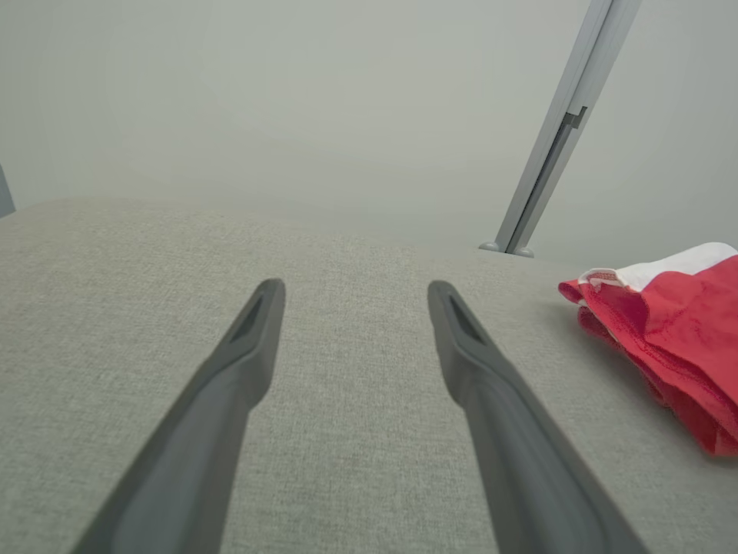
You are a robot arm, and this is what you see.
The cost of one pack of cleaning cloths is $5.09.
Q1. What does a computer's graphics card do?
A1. It processes and produces the images shown on the screen.

Q2. Could you estimate how far pixel <46, 405> is from the camera? Use inches. Roughly is fine.
A2. ~7 in.

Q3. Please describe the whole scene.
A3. Two grey gripper fingers reach over a flat surface covered in greyish, woven-looking fabric. A crumpled red and white cloth item lies on the right. Behind the surface are a plain pale wall and an upright metal rail.

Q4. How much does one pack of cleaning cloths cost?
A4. $5.09

Q5. Tell me which of pixel <711, 185> and pixel <723, 267> is more distant from the lens.
A5. Pixel <711, 185>.

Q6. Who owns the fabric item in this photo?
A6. Can't tell from the photo

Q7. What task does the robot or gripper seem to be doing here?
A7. Probably handling or folding cloth

Q8. What is the distance between the camera and the garment at <714, 355>? Use inches. Roughly is fine.
A8. ~9 in.

